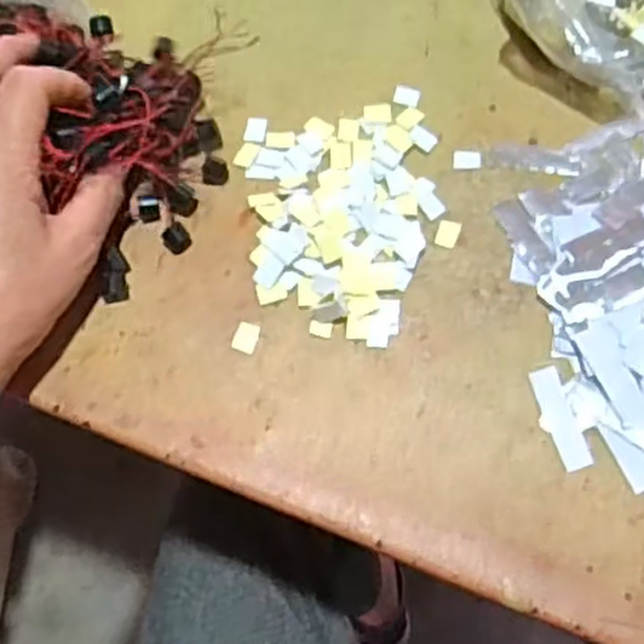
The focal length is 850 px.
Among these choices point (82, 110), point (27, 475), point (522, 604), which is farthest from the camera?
point (27, 475)

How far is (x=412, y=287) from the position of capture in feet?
1.344

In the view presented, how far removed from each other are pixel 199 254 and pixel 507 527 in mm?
192

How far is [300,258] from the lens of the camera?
1.330 feet

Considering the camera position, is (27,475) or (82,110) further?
(27,475)

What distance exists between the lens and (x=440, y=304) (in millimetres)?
406

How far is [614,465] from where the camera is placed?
1.225ft

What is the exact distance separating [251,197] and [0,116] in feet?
0.392

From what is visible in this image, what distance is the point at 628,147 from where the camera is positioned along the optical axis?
0.436 m

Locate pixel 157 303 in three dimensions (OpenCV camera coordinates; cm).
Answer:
(-7.7, -0.9, 40.7)

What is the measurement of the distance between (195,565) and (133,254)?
25.4 cm

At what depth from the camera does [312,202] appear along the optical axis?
41.2 cm

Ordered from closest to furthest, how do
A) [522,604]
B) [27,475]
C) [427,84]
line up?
[522,604] → [427,84] → [27,475]

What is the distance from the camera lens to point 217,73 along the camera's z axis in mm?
452

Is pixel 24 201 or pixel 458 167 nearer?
pixel 24 201

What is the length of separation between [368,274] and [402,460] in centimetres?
9.1

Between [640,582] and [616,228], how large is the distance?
0.166 meters

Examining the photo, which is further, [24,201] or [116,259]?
[116,259]

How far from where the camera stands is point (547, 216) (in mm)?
418

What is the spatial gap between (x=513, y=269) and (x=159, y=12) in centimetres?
23.9

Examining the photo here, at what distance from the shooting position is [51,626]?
1.063 m

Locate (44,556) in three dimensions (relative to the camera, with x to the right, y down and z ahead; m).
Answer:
(-0.339, 0.286, 1.087)

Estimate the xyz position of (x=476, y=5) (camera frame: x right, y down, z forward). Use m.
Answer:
(0.087, -0.178, 0.467)
